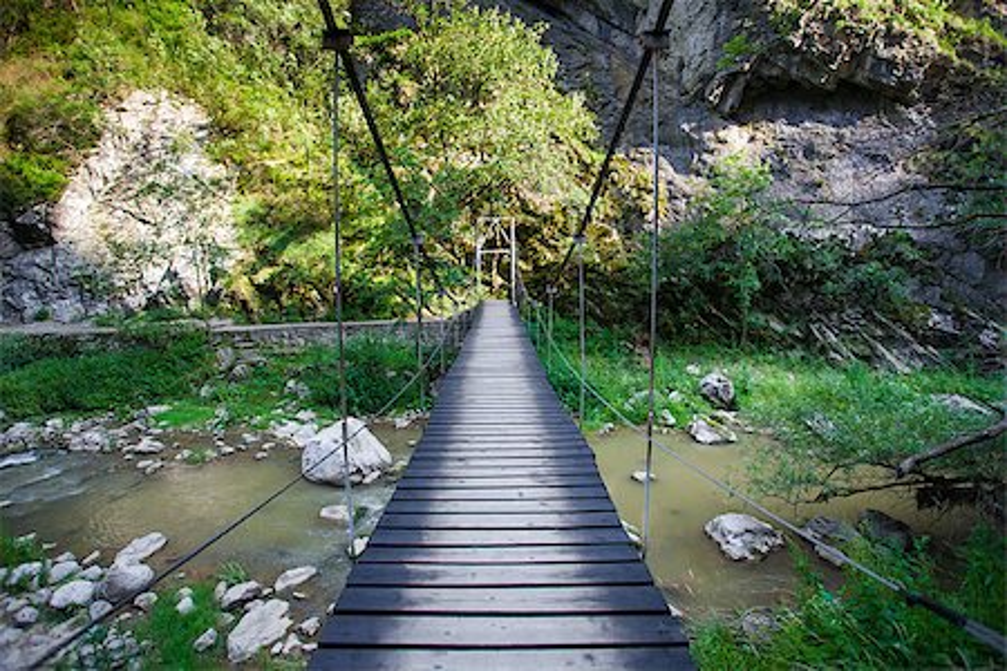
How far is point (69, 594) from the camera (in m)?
2.586
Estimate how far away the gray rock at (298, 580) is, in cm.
280.7
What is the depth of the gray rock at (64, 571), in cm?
284.0
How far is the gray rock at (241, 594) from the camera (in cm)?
263.1
